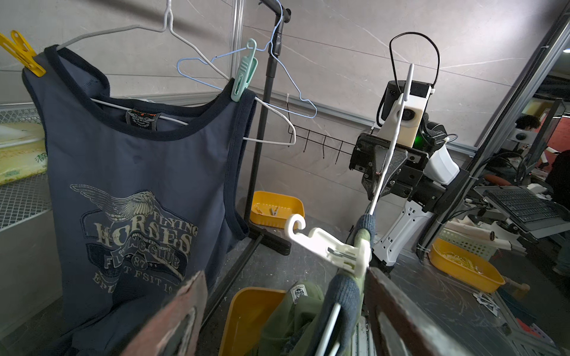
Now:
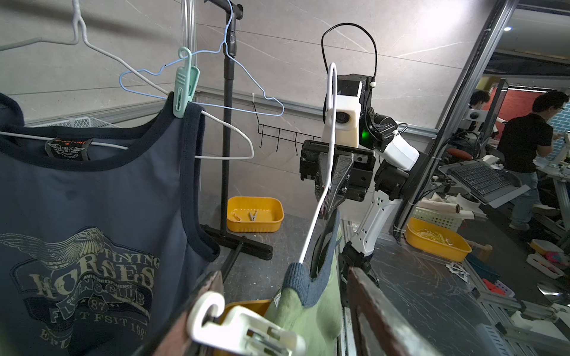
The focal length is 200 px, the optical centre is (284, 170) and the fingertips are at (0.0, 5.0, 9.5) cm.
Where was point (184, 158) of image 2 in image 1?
[234, 138]
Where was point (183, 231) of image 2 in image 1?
[223, 205]
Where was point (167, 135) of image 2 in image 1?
[223, 115]
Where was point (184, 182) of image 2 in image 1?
[231, 159]
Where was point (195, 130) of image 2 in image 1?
[247, 113]
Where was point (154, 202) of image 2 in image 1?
[202, 175]
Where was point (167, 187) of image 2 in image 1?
[216, 162]
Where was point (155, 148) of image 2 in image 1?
[211, 126]
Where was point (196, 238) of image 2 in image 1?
[232, 214]
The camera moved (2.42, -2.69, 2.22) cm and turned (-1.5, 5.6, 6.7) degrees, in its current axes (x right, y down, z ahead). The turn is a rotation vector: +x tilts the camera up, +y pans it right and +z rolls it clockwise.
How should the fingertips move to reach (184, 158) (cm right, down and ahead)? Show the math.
Same point in image 1: (234, 138)
Lens distortion: small
Without the rotation = (234, 138) rotated by (1.5, -5.6, -6.7) degrees = (209, 139)
Parallax in x = 209 − 184 = 25 px
Pixels from centre = 209 − 284 = -75 px
Depth = (focal length × move right − pixels from centre × move ahead) / parallax = (200 × 2.42 − (-75) × 2.22) / 25 = (484 − (-166.5)) / 25 = 650.5 / 25 = 26.0 cm
Right of the camera ≈ -13.0 cm
Down from the camera ≈ -1.4 cm
From the fingertips = (right, down, depth) − fingertips = (-13.0, -1.4, 26.0) − (0.0, 5.0, 9.5) = (-13.0, -6.4, 16.5) cm
Between the fingers? no
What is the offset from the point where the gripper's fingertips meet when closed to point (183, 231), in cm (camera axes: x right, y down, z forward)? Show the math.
Same point in image 1: (223, 205)
Lens distortion: small
Without the rotation = (223, 205) rotated by (1.5, -5.6, -6.7) degrees = (206, 209)
Parallax in x = 206 − 183 = 23 px
Pixels from centre = 206 − 284 = -78 px
Depth = (focal length × move right − pixels from centre × move ahead) / parallax = (200 × 2.42 − (-78) × 2.22) / 23 = (484 − (-173.16)) / 23 = 657.16 / 23 = 28.6 cm
Right of the camera ≈ -14.5 cm
Down from the camera ≈ 8.2 cm
From the fingertips = (right, down, depth) − fingertips = (-14.5, 8.2, 28.6) − (0.0, 5.0, 9.5) = (-14.5, 3.2, 19.1) cm
Between the fingers? no
